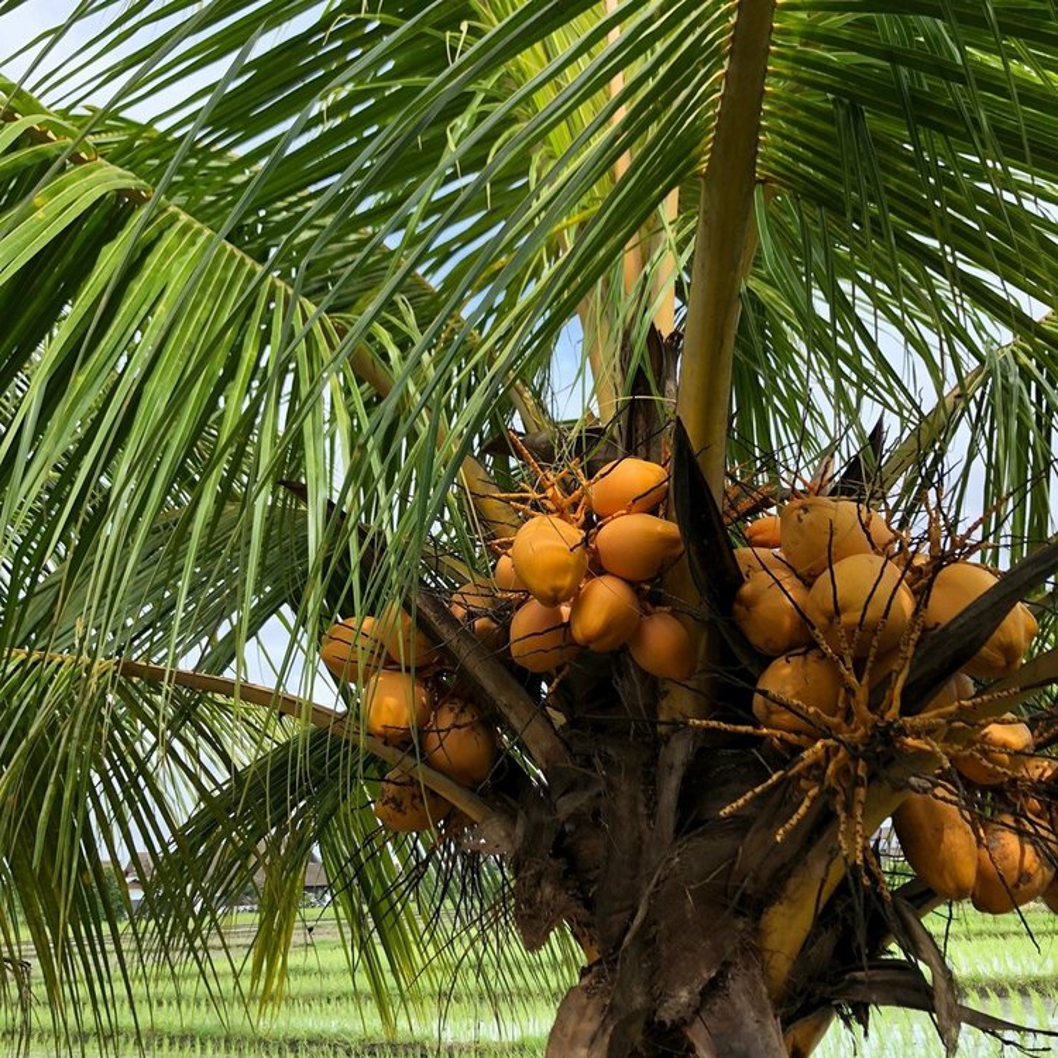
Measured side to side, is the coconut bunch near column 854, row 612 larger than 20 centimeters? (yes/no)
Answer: Yes.
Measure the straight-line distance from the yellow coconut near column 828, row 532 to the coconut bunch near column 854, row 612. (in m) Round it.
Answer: approx 0.17 meters
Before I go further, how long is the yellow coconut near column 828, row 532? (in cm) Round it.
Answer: I make the yellow coconut near column 828, row 532 about 19 centimeters.
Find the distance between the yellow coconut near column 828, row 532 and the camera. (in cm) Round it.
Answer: Maybe 319 centimeters.
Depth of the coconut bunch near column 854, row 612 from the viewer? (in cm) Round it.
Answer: 308 centimeters from the camera.
